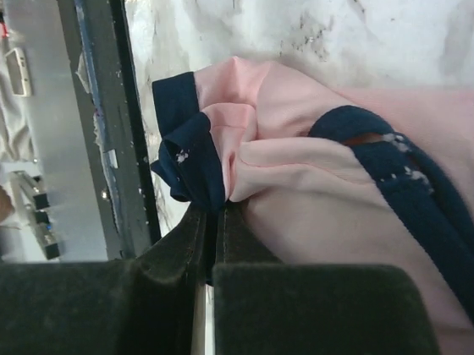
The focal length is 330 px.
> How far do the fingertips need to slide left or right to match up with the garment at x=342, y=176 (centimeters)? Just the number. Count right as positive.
3.2
